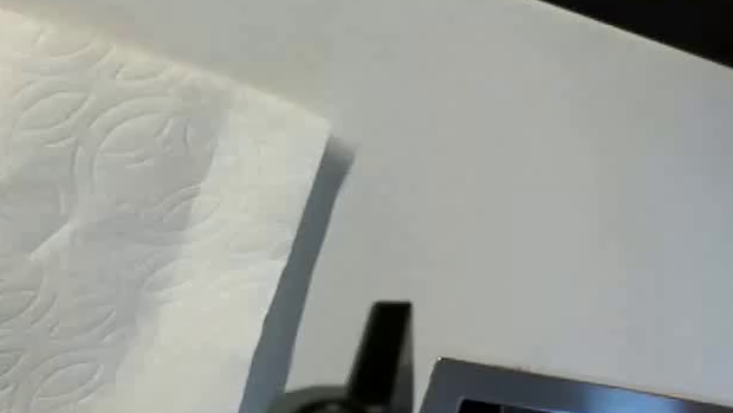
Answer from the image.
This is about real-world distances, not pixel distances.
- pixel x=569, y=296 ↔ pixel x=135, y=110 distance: 7.6 inches.
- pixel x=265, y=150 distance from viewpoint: 13.0 inches.
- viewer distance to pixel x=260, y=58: 12.8 inches.
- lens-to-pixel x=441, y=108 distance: 13.4 inches.
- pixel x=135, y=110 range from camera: 12.6 inches.
